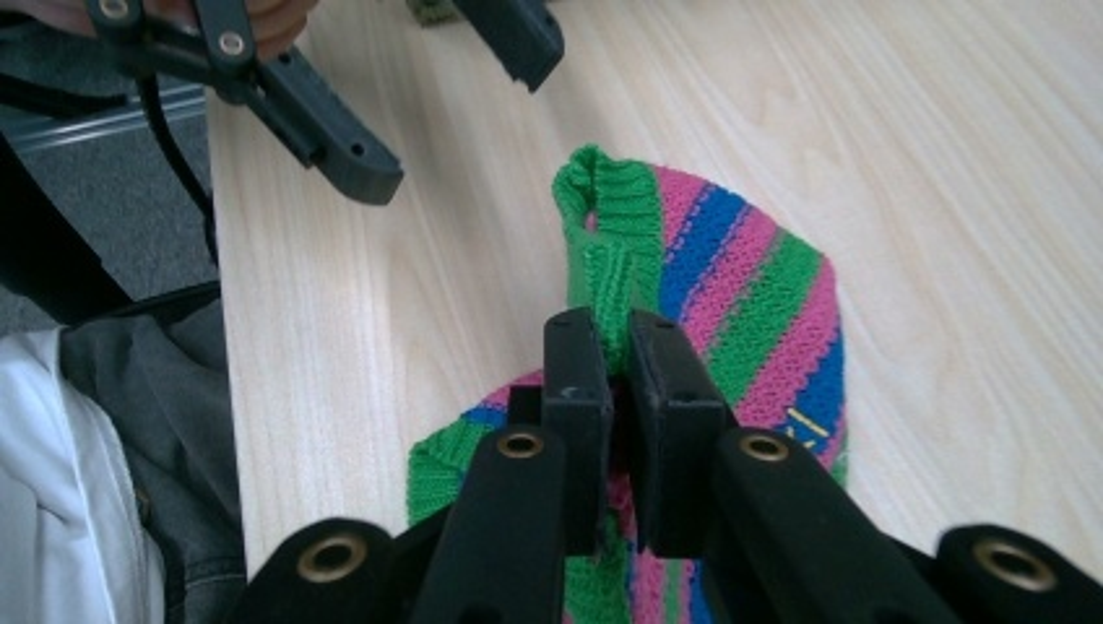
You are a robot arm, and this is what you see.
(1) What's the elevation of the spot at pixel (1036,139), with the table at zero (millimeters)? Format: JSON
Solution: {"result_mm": 0}
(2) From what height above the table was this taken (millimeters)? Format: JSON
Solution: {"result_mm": 196}
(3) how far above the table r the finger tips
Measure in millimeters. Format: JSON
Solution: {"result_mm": 90}
